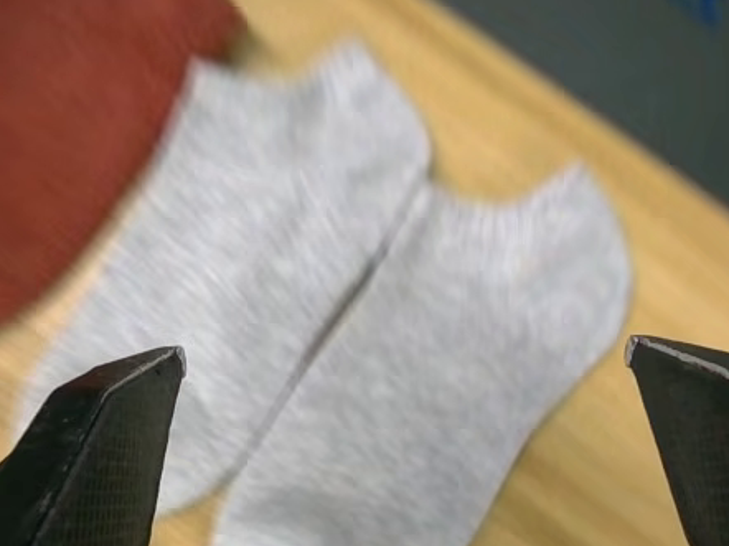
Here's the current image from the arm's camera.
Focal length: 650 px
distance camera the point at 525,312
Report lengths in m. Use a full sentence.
From the lens, the point at 525,312 is about 0.237 m away.
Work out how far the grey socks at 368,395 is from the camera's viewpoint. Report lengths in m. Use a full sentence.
The grey socks at 368,395 is at a depth of 0.227 m.
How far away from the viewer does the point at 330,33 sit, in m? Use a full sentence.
From where the picture was taken, the point at 330,33 is about 0.256 m away.
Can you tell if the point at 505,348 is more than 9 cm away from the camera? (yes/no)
Yes.
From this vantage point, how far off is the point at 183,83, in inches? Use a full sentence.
From where the picture was taken, the point at 183,83 is about 9.5 in away.
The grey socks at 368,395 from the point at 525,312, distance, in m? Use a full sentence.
Measured in 3D, the distance from the grey socks at 368,395 to the point at 525,312 is 0.065 m.
